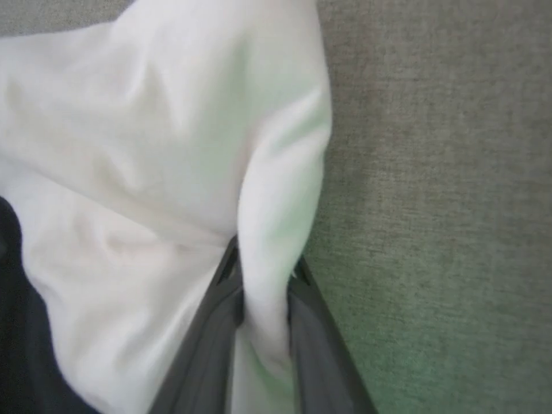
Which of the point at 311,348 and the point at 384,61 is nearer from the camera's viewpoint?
the point at 311,348

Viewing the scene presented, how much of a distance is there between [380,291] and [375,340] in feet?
0.056

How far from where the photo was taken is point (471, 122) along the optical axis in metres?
0.100

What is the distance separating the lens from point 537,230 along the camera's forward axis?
9.3 centimetres

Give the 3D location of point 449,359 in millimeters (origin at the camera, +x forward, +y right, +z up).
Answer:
(95, 58, -51)

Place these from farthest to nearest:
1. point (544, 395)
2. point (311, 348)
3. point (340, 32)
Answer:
1. point (340, 32)
2. point (544, 395)
3. point (311, 348)

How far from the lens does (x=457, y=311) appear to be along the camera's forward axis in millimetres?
95

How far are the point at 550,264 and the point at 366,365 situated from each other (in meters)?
0.068

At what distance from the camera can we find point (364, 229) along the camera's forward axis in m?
0.103

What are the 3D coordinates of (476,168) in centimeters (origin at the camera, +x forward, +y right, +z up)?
(9.8, 6.8, 1.3)

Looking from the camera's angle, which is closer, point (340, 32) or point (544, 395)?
point (544, 395)

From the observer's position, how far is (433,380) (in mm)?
96

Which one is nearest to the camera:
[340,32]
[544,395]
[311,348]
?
[311,348]

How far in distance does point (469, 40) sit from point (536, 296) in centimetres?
9.3

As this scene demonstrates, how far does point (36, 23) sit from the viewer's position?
15.9 centimetres

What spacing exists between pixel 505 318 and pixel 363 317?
0.146 ft

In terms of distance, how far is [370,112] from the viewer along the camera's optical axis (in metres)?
0.107

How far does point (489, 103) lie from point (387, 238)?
0.060m

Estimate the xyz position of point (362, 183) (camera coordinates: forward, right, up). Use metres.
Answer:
(0.105, 0.031, 0.009)

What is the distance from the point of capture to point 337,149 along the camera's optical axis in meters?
0.108

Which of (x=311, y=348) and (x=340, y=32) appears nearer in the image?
(x=311, y=348)

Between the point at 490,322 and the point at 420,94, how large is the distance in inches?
3.22

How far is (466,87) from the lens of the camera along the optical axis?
4.04 inches
